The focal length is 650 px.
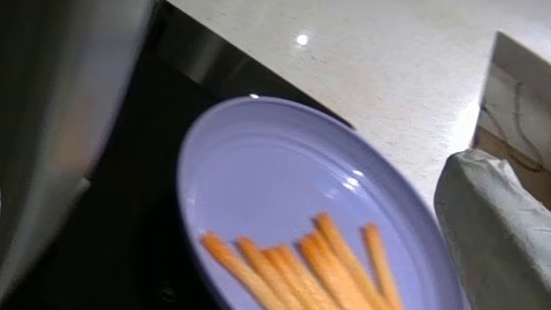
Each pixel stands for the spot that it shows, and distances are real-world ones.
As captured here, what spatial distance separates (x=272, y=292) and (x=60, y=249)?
0.118m

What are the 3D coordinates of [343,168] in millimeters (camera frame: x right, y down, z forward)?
(44, 10, 458)

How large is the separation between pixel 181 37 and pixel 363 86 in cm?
17.4

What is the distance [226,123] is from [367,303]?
0.457ft

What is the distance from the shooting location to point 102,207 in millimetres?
348

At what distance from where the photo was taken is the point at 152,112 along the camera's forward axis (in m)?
0.419

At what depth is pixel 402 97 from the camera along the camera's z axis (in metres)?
0.600

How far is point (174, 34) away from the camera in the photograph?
49.4cm

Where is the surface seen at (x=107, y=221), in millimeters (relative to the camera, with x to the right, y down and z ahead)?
(-92, 36, 344)

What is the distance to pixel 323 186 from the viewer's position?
441 millimetres

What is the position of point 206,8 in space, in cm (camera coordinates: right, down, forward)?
(-6.0, -12.4, 55.4)

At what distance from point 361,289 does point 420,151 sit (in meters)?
0.190

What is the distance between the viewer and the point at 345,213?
0.436 metres

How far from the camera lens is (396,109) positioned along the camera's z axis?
22.86 inches

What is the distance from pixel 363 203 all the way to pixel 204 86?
13.8cm

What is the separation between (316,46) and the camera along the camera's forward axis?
1.957 feet

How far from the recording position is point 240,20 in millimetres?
567
